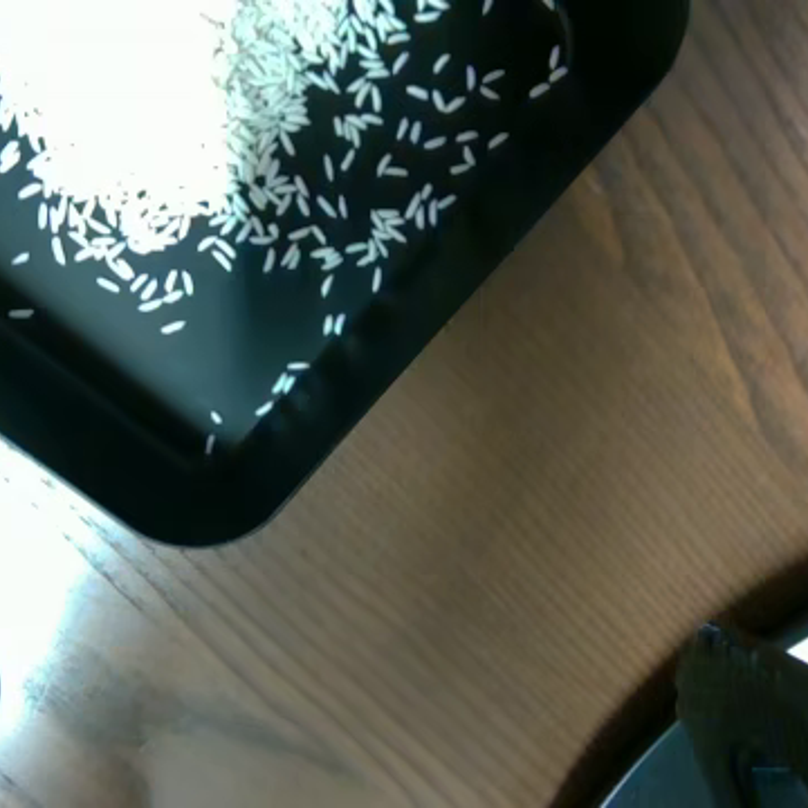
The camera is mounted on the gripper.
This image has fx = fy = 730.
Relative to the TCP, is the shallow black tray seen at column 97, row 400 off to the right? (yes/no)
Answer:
no
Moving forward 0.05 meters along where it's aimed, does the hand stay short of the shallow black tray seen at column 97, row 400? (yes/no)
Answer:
yes
